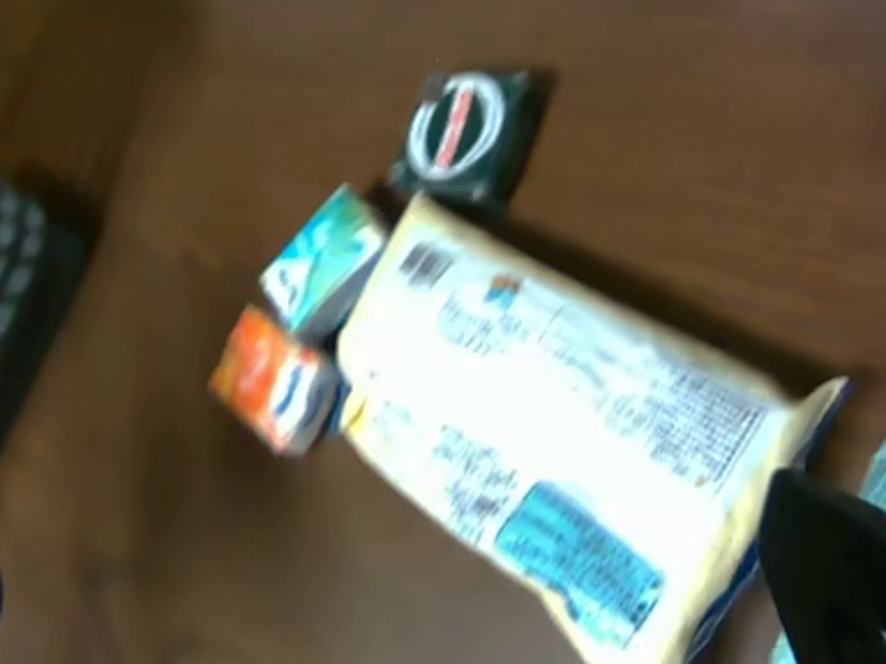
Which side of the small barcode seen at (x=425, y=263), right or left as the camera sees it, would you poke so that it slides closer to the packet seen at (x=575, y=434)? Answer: left
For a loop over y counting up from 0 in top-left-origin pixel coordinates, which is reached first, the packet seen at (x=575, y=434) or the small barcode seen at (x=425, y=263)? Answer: the small barcode
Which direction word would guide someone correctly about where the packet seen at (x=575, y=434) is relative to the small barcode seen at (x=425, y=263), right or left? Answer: right
